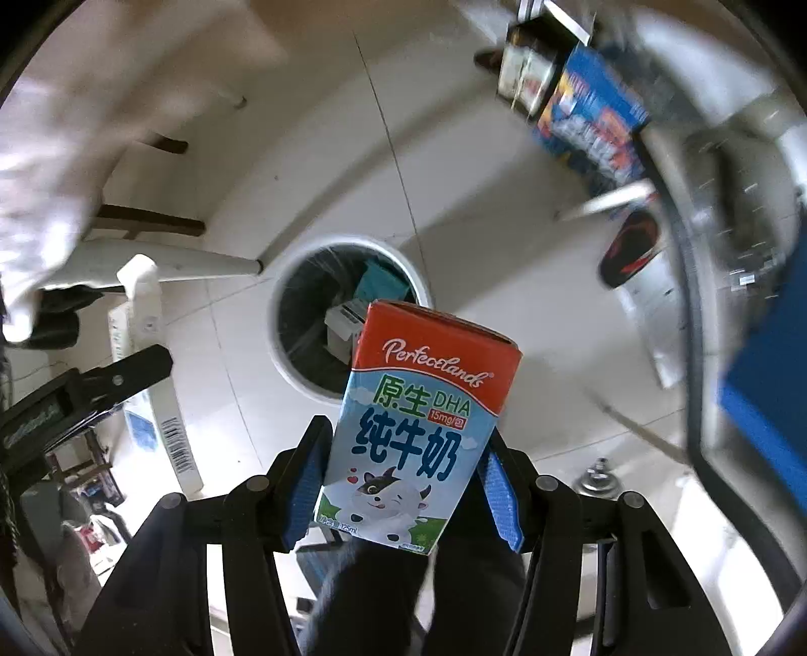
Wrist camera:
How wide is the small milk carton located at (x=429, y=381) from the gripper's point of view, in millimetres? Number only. 48
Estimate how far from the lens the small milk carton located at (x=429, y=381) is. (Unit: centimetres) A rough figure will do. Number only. 9
